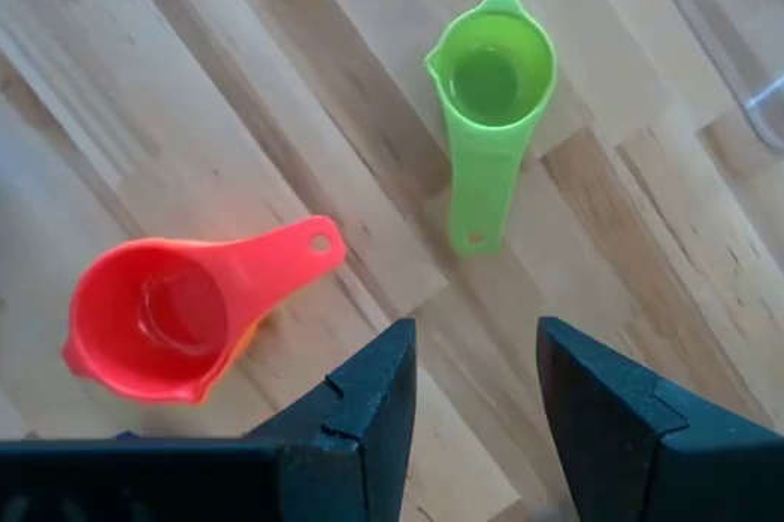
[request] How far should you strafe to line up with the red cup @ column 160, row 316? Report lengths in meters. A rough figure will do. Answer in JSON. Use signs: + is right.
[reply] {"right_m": -0.17}
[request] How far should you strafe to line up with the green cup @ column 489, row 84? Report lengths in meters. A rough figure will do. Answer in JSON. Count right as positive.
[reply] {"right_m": 0.02}
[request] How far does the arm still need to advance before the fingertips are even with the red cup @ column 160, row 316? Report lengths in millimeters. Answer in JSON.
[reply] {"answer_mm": 156}
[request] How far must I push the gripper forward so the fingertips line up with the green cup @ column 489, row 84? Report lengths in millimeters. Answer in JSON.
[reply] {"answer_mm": 205}
